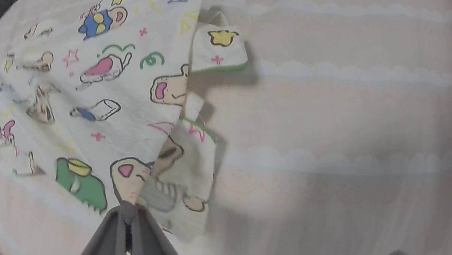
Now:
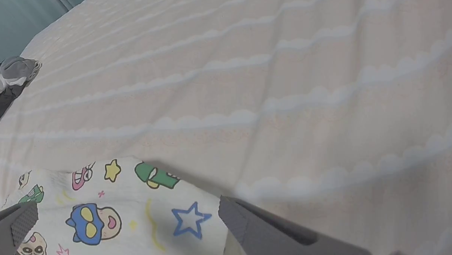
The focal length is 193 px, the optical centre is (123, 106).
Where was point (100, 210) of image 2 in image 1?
[110, 11]
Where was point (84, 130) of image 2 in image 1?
out of view
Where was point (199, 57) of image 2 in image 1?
out of view
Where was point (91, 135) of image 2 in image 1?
out of view
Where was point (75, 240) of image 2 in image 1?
[85, 39]
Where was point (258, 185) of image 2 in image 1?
[229, 3]
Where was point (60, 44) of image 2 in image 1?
out of view
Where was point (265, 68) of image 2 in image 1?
out of view
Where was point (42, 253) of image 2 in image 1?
[47, 68]
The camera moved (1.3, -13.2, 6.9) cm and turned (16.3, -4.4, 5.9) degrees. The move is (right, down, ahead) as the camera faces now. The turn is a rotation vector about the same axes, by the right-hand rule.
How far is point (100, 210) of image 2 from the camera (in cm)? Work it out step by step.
Same point in image 1: (110, 11)
Lens distortion: too large to triangulate
Depth by eye ~ 15.4 cm
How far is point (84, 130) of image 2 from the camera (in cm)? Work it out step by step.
Same point in image 1: out of view, so can't triangulate
Depth by eye ~ 30.8 cm
